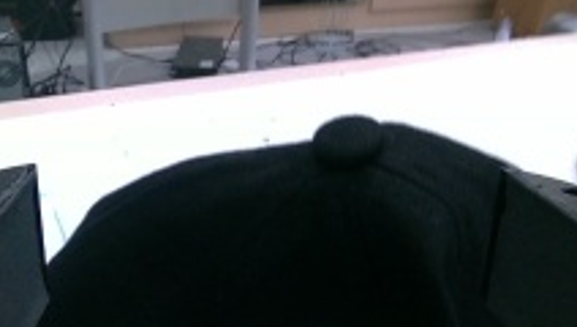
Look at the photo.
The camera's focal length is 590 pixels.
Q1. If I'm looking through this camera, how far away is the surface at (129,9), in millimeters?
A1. 1884 mm.

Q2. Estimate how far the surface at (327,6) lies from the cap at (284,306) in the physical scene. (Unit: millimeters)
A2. 2952 mm.

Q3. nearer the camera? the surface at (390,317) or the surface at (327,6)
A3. The surface at (390,317).

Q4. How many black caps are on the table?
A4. One

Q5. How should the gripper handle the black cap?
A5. Pinch the fabric gently and lift slowly

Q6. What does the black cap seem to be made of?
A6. Soft fabric

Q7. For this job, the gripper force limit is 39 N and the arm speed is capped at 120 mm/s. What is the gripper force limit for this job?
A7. The gripper force limit is 39 N.

